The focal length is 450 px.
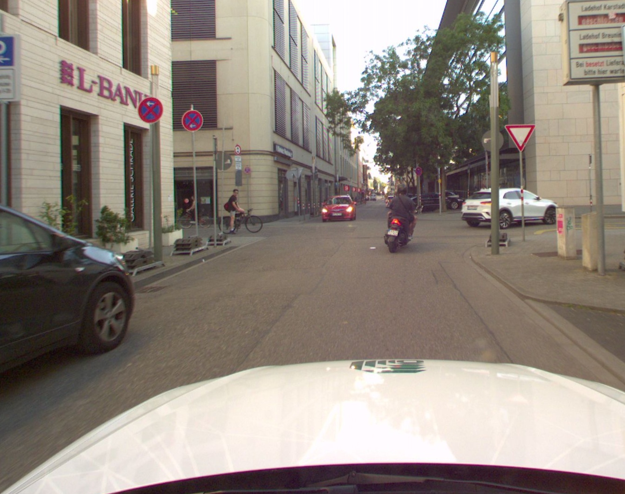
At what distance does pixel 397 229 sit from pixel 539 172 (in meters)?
22.1

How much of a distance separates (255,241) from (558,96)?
75.9ft

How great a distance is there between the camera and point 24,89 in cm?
660

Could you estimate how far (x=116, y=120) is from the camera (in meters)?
12.6

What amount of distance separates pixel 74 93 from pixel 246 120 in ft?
54.9

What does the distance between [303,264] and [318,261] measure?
0.46 meters

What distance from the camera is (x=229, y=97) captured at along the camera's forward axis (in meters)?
27.3

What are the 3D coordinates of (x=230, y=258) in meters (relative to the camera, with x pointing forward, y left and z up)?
(11.97, 1.96, -0.26)

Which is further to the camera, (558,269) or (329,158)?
(329,158)

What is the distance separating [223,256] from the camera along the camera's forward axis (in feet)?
41.9

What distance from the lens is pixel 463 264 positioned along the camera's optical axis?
907cm

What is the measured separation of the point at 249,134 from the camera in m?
27.3

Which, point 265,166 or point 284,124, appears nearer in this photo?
point 265,166

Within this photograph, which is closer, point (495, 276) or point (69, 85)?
point (495, 276)

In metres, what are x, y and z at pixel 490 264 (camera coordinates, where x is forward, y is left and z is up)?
(8.64, -3.55, -0.37)

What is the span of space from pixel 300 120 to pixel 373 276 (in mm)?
32162

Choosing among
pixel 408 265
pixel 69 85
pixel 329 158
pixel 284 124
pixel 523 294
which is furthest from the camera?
pixel 329 158

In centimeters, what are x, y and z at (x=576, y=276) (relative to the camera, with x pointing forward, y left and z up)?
(687, -427, -50)

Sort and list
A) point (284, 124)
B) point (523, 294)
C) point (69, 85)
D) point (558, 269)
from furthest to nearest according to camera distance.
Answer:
1. point (284, 124)
2. point (69, 85)
3. point (558, 269)
4. point (523, 294)

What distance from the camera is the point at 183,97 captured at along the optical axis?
2765 centimetres

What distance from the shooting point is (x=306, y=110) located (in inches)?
1615

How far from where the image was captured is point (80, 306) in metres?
4.61

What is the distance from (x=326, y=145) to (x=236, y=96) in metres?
27.6
